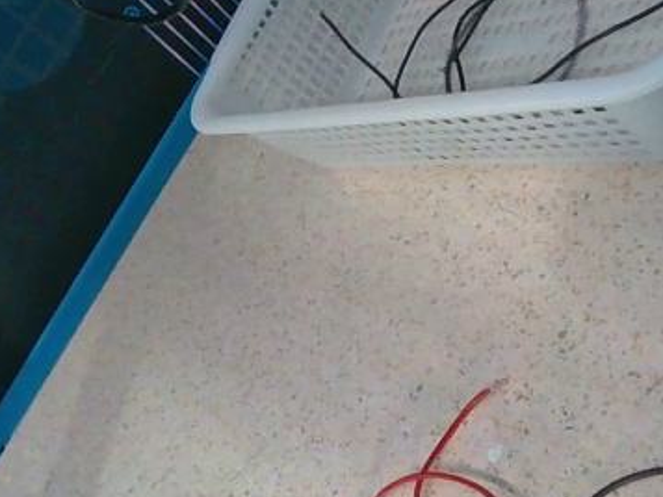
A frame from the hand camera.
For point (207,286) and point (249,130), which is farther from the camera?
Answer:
point (207,286)
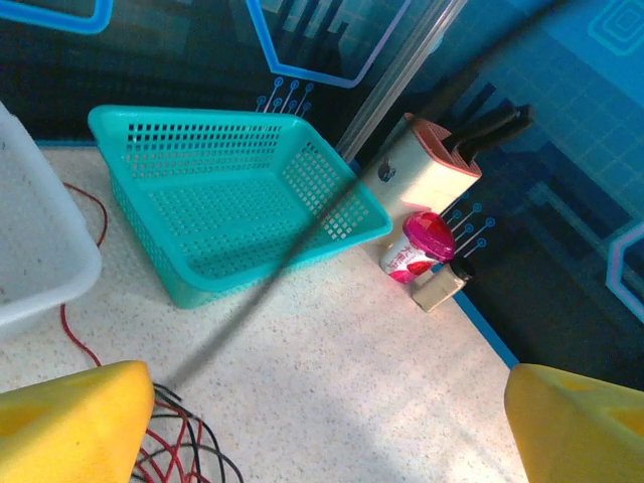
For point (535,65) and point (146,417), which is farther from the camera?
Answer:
point (535,65)
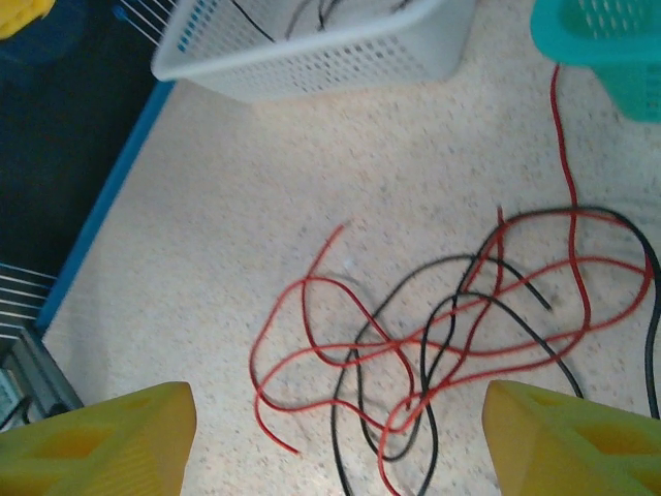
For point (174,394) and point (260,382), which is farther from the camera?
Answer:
point (260,382)
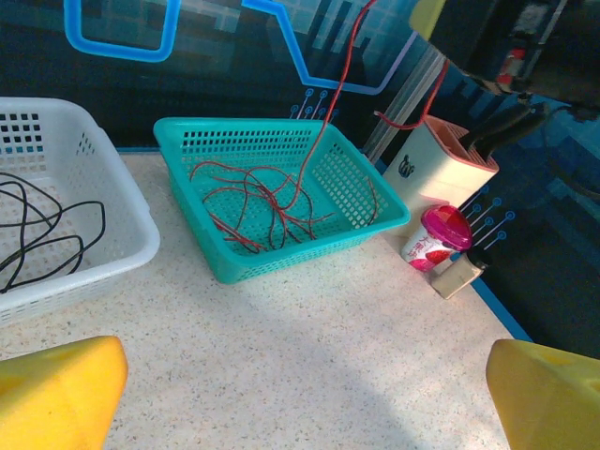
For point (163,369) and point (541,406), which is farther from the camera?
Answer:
point (163,369)
